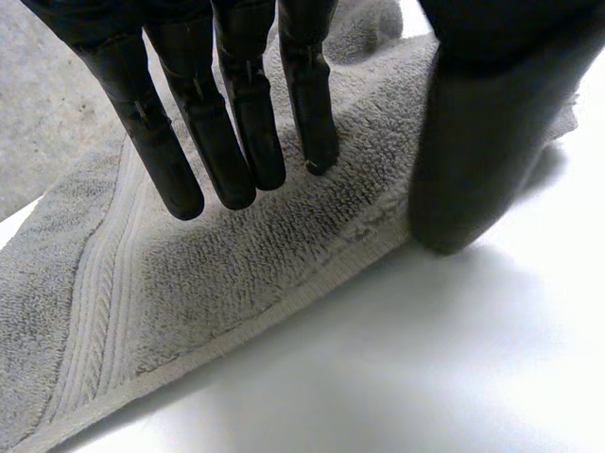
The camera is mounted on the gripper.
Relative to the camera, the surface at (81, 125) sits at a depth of 59.3 centimeters.
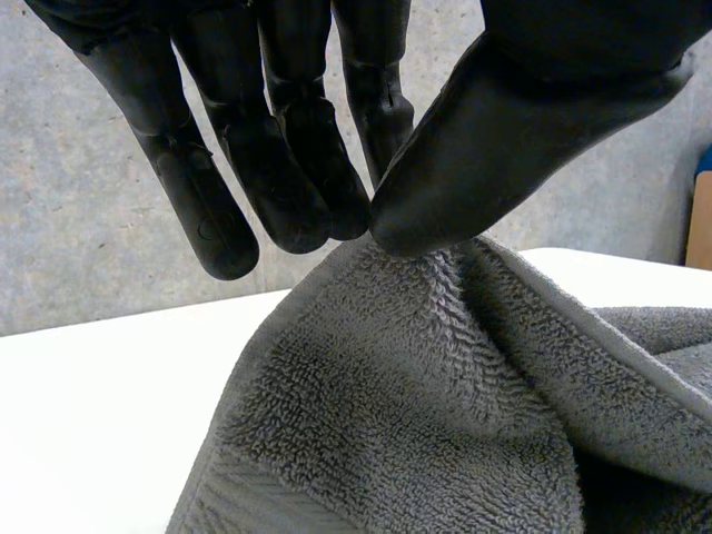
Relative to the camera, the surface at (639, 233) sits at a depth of 113.3 centimeters.
